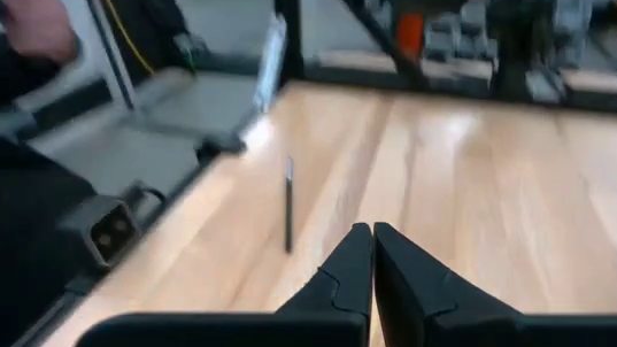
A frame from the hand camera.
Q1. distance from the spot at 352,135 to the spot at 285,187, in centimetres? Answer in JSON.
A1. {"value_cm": 14.2}

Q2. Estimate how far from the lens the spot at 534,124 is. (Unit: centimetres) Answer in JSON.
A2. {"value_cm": 50.9}

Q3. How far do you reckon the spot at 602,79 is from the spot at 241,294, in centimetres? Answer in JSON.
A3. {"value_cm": 68.8}

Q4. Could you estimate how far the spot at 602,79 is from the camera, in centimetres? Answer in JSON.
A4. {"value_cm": 60.3}

